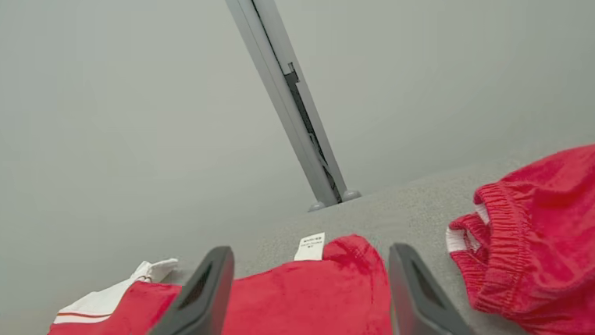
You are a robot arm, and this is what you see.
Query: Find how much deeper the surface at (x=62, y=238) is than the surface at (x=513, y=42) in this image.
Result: 249 mm
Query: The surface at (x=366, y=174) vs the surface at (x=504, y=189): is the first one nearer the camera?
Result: no
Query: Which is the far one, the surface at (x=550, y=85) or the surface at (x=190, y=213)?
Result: the surface at (x=190, y=213)
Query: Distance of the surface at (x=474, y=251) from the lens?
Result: 260 mm
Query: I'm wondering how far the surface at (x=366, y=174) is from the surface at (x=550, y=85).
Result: 326 mm
